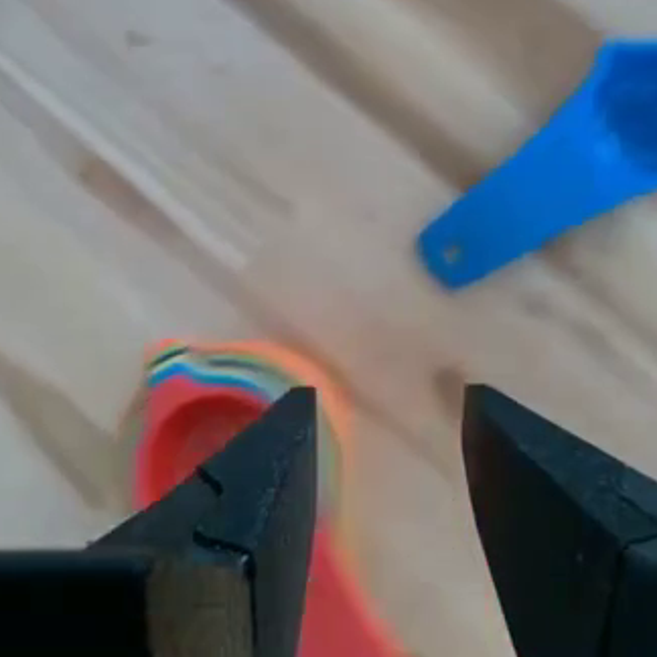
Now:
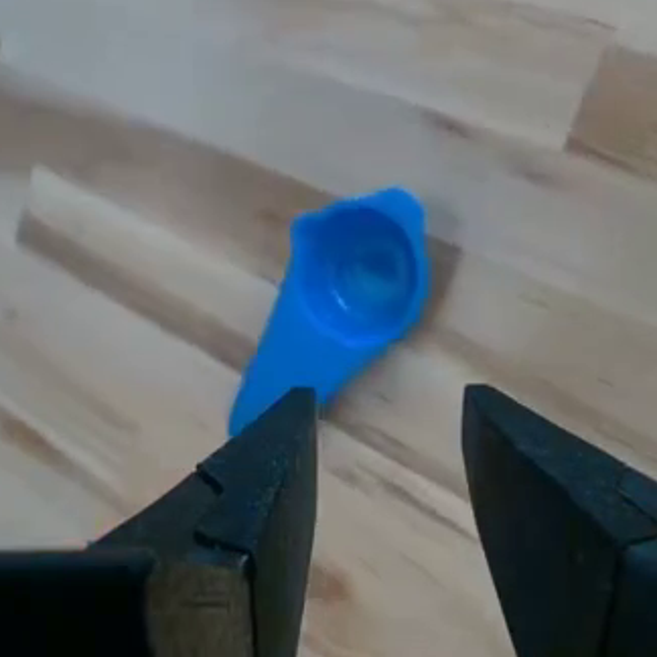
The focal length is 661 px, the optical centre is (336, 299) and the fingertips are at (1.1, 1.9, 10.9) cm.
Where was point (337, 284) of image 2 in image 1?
[624, 119]
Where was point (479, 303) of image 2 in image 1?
out of view
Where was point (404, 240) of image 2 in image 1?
out of view
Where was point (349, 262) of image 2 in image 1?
[647, 101]
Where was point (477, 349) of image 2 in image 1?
out of view
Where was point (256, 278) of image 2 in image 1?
[499, 97]
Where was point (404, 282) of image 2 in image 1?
out of view
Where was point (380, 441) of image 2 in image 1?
[592, 283]
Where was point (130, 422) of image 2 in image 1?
[282, 198]
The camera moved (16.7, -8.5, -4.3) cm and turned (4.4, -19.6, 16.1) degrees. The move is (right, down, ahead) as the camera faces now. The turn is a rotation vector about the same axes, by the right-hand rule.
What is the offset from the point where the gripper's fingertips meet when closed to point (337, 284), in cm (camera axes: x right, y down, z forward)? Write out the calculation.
In image 1: (624, 119)
Lens distortion: small
With the camera's turn undone = (624, 119) rotated by (-4.4, 19.6, -16.1) degrees = (863, 15)
Parallax in x = 863 − 337 = 526 px
Pixels from centre = 863 − 336 = 527 px
Depth = (focal length × move right − pixels from centre × move ahead) ÷ parallax = (661 × 16.7 − 527 × (-4.3)) ÷ 526 = (11038.7 − (-2266.1)) ÷ 526 = 13304.8 ÷ 526 = 25.3 cm
Right of the camera = (x − centre x) × depth ÷ focal length = (337 − 336) × 25.3 ÷ 661 = 0.0 cm
Down from the camera = (y − centre y) × depth ÷ focal length = (284 − 299) × 25.3 ÷ 661 = -0.6 cm
Offset = (right, down, depth) − fingertips = (0.0, -0.6, 25.3) − (1.1, 1.9, 10.9) = (-1.1, -2.5, 14.4) cm
Between the fingers? no
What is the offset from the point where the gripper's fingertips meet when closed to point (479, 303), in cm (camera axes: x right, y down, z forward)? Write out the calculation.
In image 1: out of view, so can't triangulate
Depth ≈ 24.4 cm
Right of the camera = (x − centre x) × depth ÷ focal length = (479 − 336) × 24.4 ÷ 661 = 5.3 cm
Down from the camera = (y − centre y) × depth ÷ focal length = (303 − 299) × 24.4 ÷ 661 = 0.1 cm
Offset = (right, down, depth) − fingertips = (5.3, 0.1, 24.4) − (1.1, 1.9, 10.9) = (4.2, -1.8, 13.5) cm
Between the fingers? no
